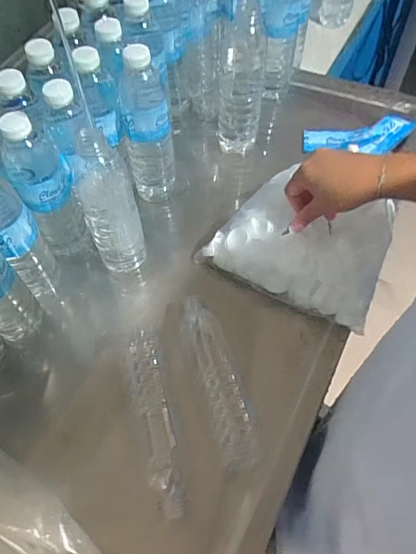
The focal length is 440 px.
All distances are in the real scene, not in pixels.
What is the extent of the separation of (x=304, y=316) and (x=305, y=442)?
157mm

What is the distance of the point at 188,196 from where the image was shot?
68.6cm

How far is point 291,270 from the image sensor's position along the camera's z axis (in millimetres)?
534

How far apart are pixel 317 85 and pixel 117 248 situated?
1.626ft

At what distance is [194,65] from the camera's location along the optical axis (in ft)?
2.404

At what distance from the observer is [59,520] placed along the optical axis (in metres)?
0.313

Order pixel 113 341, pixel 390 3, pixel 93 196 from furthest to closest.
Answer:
pixel 390 3
pixel 113 341
pixel 93 196

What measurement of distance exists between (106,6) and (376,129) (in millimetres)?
436

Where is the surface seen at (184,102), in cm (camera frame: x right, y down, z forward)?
(-4.1, -28.9, 76.0)

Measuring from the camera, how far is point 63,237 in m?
0.590

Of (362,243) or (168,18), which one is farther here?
(168,18)

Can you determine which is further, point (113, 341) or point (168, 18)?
point (168, 18)

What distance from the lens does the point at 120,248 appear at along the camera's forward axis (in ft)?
1.816

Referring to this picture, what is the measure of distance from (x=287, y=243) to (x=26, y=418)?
40.7cm

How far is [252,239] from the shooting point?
56.5 centimetres

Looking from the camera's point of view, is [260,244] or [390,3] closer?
[260,244]

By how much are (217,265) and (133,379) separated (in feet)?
0.674

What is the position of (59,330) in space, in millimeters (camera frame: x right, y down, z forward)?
(-198, 72, 568)

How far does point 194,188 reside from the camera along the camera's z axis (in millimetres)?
690

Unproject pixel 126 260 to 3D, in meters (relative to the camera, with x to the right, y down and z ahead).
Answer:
(-0.108, -0.020, 0.577)

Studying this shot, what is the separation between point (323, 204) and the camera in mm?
503

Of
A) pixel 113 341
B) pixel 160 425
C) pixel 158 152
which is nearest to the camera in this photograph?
pixel 160 425

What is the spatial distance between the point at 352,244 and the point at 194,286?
0.678 ft
